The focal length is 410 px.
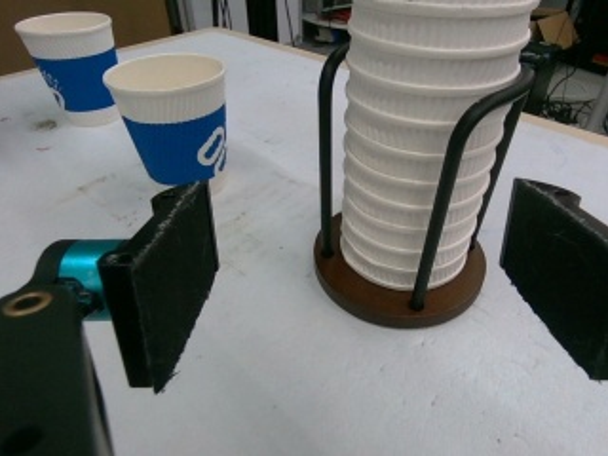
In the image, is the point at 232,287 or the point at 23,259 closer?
the point at 232,287

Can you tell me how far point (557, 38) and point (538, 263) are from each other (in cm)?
254.5

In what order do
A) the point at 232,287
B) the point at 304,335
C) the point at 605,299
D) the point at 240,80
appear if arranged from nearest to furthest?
the point at 605,299, the point at 304,335, the point at 232,287, the point at 240,80

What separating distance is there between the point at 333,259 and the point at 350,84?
4.14 inches

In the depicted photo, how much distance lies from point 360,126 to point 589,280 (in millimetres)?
131

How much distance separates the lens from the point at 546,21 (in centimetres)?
201.7

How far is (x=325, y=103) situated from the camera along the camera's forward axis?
19.6cm

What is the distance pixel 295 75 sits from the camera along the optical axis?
0.54m

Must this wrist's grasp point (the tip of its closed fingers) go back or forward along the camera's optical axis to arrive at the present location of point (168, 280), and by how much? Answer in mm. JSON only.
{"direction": "back", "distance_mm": 27}

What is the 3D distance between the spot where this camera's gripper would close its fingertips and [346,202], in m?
0.12

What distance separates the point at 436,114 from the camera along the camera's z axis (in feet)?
0.54

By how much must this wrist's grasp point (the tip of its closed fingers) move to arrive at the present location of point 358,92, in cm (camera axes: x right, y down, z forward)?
(0.9, -6.7, 7.2)

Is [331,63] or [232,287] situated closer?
[331,63]

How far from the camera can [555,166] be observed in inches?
13.83

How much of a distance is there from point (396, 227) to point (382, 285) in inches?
1.72

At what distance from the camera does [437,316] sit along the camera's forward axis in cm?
21.8

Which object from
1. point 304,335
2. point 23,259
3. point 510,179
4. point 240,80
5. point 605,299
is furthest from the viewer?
point 240,80

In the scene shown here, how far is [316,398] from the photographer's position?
0.642ft

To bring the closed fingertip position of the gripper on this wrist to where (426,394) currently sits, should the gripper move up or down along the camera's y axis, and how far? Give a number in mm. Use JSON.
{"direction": "down", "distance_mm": 73}

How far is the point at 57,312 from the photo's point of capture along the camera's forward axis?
0.214 ft

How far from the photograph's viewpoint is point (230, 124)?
42.7cm

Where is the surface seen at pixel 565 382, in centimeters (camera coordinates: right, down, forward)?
(12.9, 7.6, 19.6)

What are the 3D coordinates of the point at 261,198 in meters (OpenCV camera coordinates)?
(-0.033, -0.023, 0.323)

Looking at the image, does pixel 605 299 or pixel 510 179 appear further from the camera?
pixel 510 179

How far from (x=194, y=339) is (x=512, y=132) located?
196mm

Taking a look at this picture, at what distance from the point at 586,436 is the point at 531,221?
142 mm

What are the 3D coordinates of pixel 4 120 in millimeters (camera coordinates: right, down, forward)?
(-311, -112, 444)
